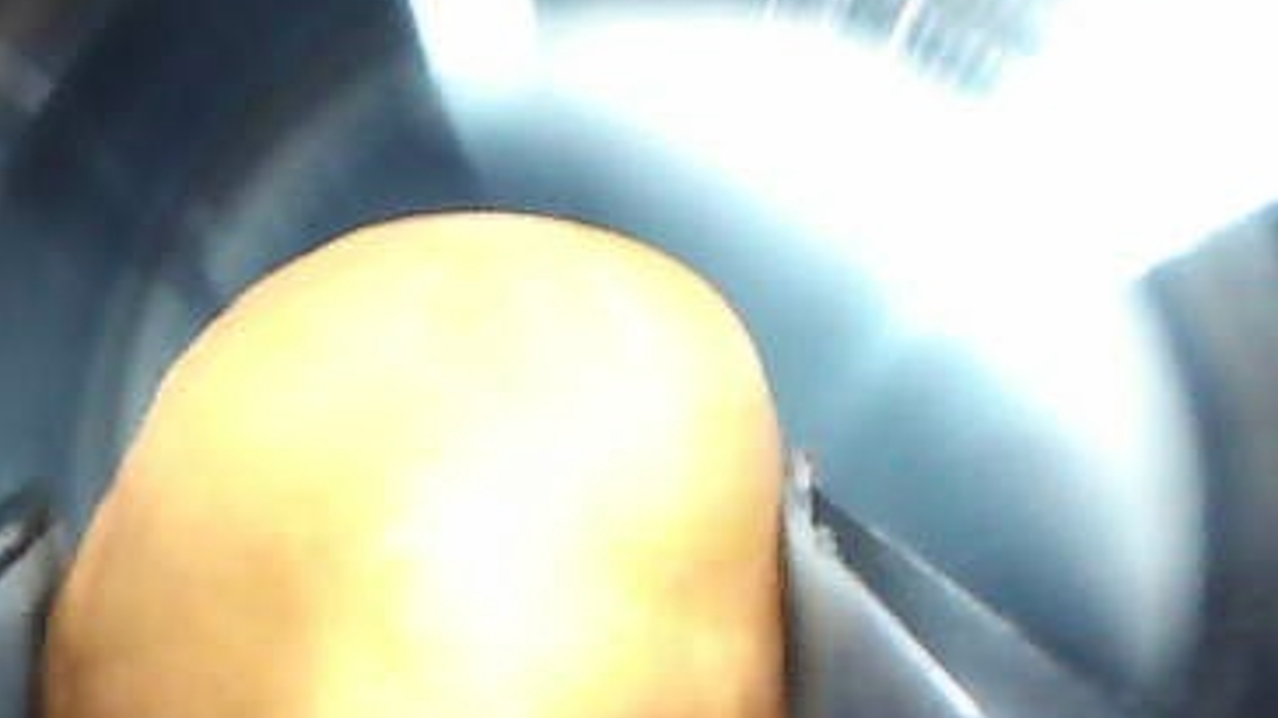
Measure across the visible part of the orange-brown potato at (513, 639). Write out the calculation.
True size ≈ 5.3 cm
Endpoints: (50, 639), (779, 639)
Size in pixels = 779 − 50 = 729 px
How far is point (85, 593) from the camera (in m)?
0.11
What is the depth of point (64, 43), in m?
0.20
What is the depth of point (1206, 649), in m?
0.19
